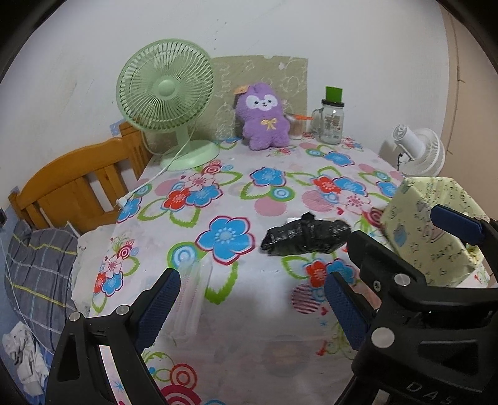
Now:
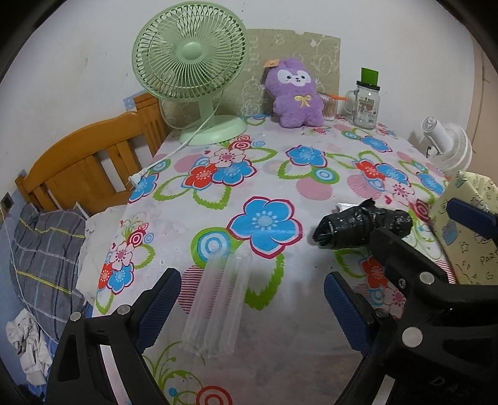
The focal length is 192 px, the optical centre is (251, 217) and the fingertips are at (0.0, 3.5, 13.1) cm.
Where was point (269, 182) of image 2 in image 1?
[232, 202]
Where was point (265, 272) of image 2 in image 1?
[222, 276]
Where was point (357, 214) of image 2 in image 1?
[297, 226]
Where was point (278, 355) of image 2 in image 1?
[232, 340]
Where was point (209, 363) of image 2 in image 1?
[179, 345]
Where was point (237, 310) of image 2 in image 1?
[198, 305]
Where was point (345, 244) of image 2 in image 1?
[289, 252]
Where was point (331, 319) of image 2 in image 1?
[275, 312]
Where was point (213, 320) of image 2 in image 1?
[180, 312]
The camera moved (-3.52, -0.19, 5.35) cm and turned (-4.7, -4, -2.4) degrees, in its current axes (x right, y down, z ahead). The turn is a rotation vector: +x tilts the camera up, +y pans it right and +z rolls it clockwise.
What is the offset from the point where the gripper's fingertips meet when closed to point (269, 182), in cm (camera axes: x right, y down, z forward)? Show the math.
Match in image 1: (232, 202)
Lens distortion: small
Without the rotation = (232, 202) rotated by (4.7, 4, 2.4) degrees = (246, 186)
Parallax in x = 246 − 269 = -23 px
Pixels from centre = 246 − 251 = -5 px
Depth = (focal length × move right − pixels from centre × move ahead) / parallax = (192 × (-3.52) − (-5) × 5.35) / (-23) = (-675.84 − (-26.75)) / (-23) = -649.09 / (-23) = 28.2 cm
Right of the camera ≈ 2.8 cm
Down from the camera ≈ -5.3 cm
From the fingertips = (right, down, depth) − fingertips = (2.8, -5.3, 28.2) − (0.0, 3.5, 13.1) = (2.8, -8.8, 15.1) cm
Is that point where the fingertips would close? no
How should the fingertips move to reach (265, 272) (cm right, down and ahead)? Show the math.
Match in image 1: (222, 276)
Lens distortion: small
Without the rotation = (222, 276) rotated by (4.7, 4, 2.4) degrees = (234, 258)
Parallax in x = 234 − 265 = -31 px
Pixels from centre = 234 − 251 = -17 px
Depth = (focal length × move right − pixels from centre × move ahead) / parallax = (192 × (-3.52) − (-17) × 5.35) / (-31) = (-675.84 − (-90.95)) / (-31) = -584.89 / (-31) = 18.9 cm
Right of the camera ≈ 1.4 cm
Down from the camera ≈ 5.6 cm
From the fingertips = (right, down, depth) − fingertips = (1.4, 5.6, 18.9) − (0.0, 3.5, 13.1) = (1.4, 2.1, 5.8) cm
Is that point where the fingertips would close? no
